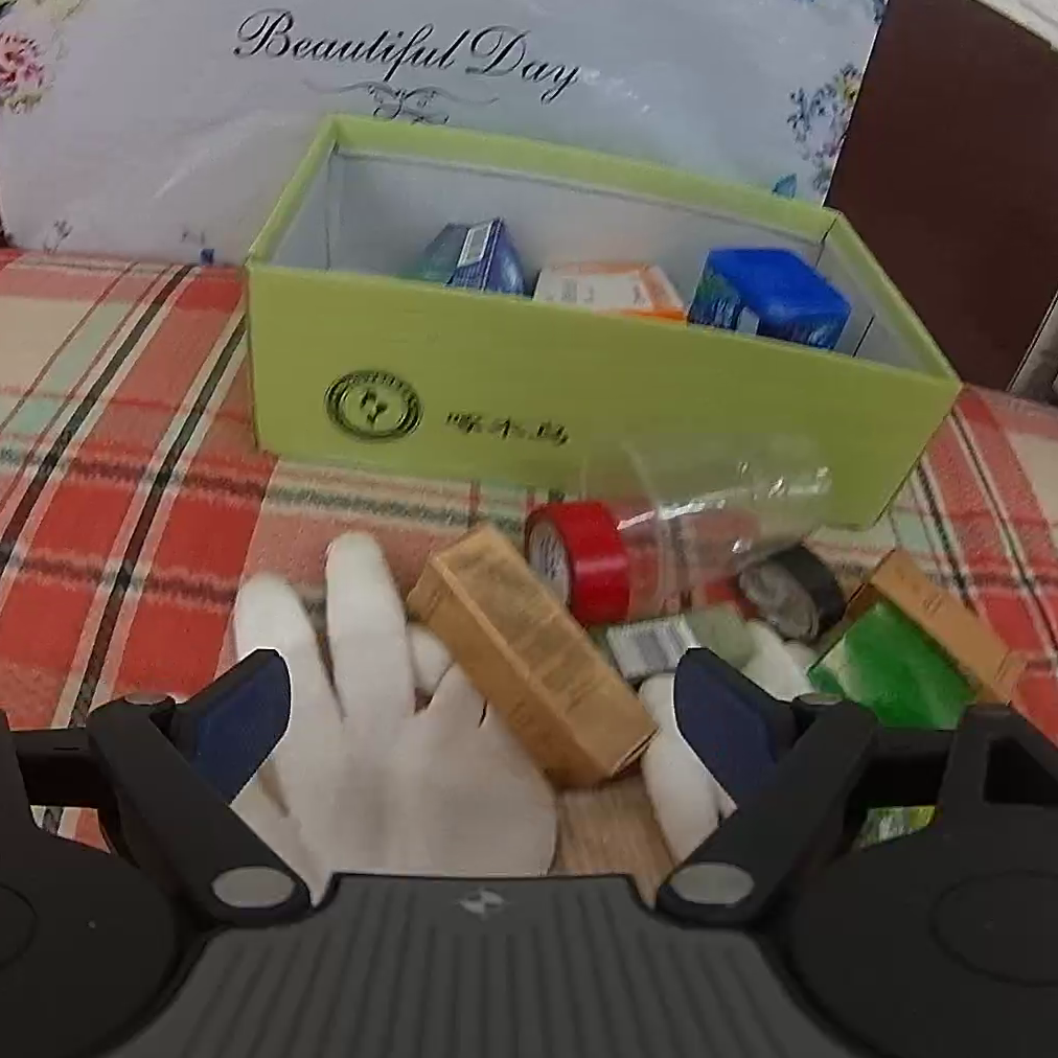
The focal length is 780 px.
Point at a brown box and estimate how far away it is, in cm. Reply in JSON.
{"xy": [500, 620], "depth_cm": 21.6}
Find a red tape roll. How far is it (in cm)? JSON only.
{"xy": [575, 549], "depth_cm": 23.8}
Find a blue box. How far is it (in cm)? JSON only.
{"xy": [773, 294], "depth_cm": 31.6}
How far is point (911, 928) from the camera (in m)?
0.049
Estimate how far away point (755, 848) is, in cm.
6.5
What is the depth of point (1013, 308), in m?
0.429
